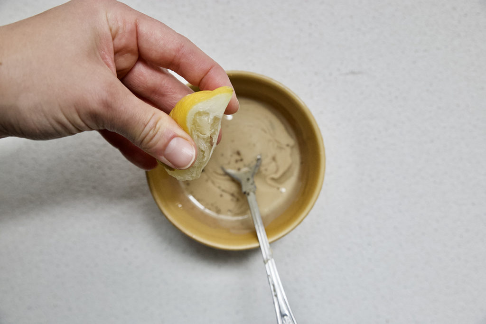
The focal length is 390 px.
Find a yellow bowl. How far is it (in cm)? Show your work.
Pixel: (307, 177)
Edge pixels: (189, 236), (310, 113)
Apparent size = √((310 - 189)² + (236 - 113)²) = 173 px
True size ≈ 12.0 cm
Distance from the camera = focal length × true size / apparent size = 390 × 12.0 / 173 = 27.1 cm
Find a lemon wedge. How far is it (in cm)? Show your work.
Pixel: (200, 125)
Edge pixels: (185, 180), (210, 90)
Apparent size = √((210 - 185)² + (180 - 90)²) = 93 px
True size ≈ 5.3 cm
Distance from the camera = focal length × true size / apparent size = 390 × 5.3 / 93 = 22.2 cm
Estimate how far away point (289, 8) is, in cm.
30.8
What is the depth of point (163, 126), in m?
0.21
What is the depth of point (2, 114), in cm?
21.7
